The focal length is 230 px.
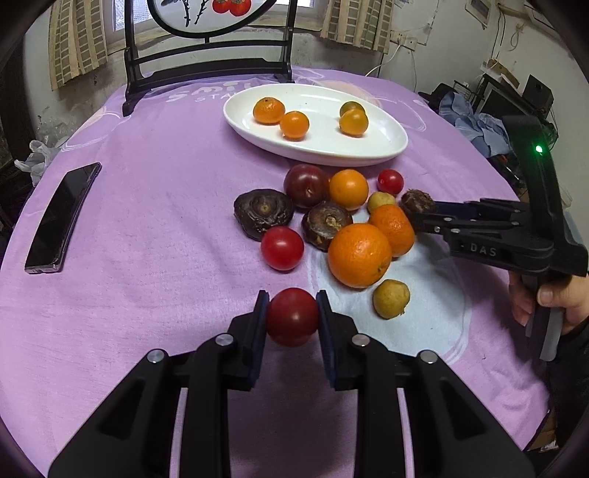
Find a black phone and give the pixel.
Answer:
(61, 219)

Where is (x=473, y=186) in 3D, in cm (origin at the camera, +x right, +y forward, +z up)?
(30.6, 28.0, 9.3)

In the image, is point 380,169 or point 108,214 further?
point 380,169

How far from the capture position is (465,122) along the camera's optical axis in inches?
30.22

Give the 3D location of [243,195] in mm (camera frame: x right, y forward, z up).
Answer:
(-38, 175, 37)

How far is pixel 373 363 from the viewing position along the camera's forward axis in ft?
0.21

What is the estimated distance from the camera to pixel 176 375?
0.06 m

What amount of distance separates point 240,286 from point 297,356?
0.06m

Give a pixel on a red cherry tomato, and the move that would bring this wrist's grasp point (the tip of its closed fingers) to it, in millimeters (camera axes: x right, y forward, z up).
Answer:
[293,316], offset (1, -31, 1)

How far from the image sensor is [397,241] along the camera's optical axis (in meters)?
0.16

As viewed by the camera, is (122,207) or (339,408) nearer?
(339,408)

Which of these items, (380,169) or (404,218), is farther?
(380,169)

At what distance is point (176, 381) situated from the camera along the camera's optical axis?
6.3 centimetres

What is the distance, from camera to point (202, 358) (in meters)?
0.07

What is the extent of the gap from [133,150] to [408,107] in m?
0.56

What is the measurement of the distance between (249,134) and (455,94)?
123.0cm

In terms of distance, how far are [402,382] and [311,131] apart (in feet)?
0.97

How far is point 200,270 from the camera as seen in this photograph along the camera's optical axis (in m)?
0.16

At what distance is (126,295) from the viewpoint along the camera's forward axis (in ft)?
0.44
